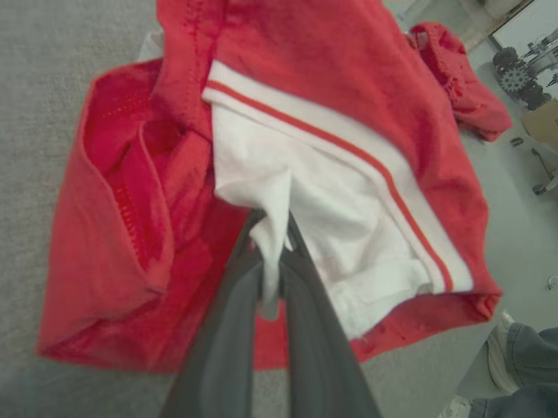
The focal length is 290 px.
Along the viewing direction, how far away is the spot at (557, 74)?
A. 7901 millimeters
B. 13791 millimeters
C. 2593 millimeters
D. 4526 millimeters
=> C. 2593 millimeters
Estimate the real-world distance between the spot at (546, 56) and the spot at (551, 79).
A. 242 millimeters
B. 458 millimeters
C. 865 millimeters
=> A. 242 millimeters
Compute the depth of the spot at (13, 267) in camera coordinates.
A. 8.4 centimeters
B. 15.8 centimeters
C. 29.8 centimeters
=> A. 8.4 centimeters
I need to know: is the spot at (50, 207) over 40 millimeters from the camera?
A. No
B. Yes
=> B. Yes
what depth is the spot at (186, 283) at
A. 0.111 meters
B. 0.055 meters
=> A. 0.111 meters
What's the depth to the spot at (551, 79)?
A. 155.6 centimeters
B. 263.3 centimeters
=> B. 263.3 centimeters
